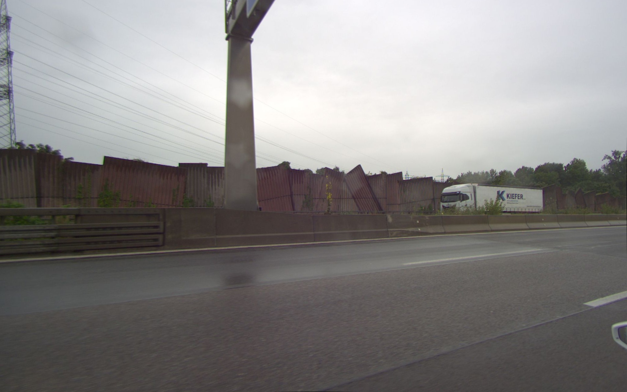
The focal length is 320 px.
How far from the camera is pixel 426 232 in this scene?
13.9 metres

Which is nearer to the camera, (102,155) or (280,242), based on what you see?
(280,242)

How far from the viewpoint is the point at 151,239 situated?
9135 mm

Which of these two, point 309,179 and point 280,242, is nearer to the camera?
point 280,242

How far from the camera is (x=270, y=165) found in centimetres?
3359

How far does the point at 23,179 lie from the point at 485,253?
31045mm

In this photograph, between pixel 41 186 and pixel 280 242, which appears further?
pixel 41 186

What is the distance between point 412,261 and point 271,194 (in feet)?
88.0

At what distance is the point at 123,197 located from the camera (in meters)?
27.3

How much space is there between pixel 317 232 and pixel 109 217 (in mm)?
6481

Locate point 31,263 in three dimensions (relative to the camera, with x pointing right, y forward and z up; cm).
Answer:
(-694, 784, -152)

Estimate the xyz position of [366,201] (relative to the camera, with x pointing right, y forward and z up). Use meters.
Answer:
(6.19, 39.42, -0.40)

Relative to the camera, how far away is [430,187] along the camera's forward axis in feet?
148

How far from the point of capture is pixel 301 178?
35540 mm

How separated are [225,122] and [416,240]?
8.03 m

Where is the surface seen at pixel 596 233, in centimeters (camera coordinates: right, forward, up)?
(1312, 1505, -159)

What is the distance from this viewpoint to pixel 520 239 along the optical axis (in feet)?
39.6

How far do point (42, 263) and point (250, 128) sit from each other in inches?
286

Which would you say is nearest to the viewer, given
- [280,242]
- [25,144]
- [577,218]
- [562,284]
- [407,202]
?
[562,284]

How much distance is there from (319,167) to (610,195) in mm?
72887

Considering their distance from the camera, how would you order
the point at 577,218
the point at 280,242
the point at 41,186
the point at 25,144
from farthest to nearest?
1. the point at 25,144
2. the point at 41,186
3. the point at 577,218
4. the point at 280,242

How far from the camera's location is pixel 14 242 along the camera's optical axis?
776 centimetres

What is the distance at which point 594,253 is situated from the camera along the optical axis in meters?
9.12
